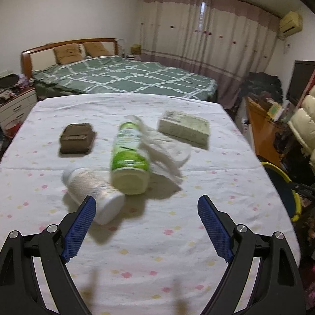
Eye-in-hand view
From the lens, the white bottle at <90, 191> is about 15.1 centimetres away.
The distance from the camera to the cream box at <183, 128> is 31.4 centimetres.
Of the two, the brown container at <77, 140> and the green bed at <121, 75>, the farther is the green bed.
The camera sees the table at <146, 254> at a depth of 14.9 centimetres.
